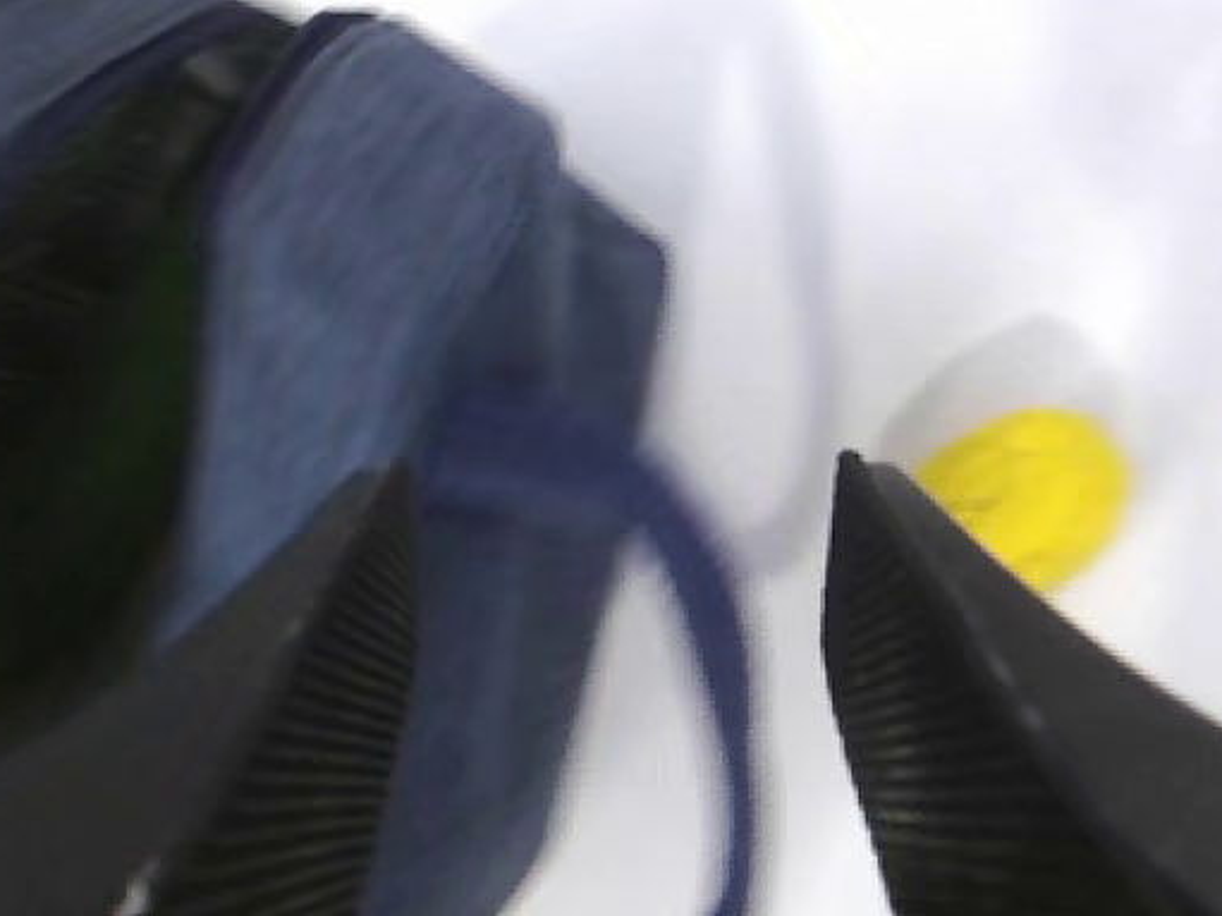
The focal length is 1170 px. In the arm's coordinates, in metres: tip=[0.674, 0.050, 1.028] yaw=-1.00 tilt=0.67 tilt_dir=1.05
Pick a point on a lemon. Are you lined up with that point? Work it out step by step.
Lemon: at (1024, 486)
Spot straight below the gripper: (869, 508)
Offset right in the image ≈ 0.042 m
Offset up in the image ≈ 0.005 m
Image right, in the arm's axes = (cos(yaw), sin(yaw)) = (cos(-1.00), sin(-1.00)) = (0.540, -0.841)
Image up, in the arm's axes = (-sin(yaw), cos(yaw)) = (0.841, 0.540)
Move = offset right × image right + offset up × image up = 0.042 × (0.540, -0.841) + 0.005 × (0.841, 0.540) = (0.027, -0.033) m
Target = tip + move = (0.674, 0.050) + (0.027, -0.033) = (0.701, 0.017) m
Length of the move = √(0.027² + (-0.033)²) = 0.043 m
Lined up (within 0.02 m)? 0.043 ≥ 0.02, so no
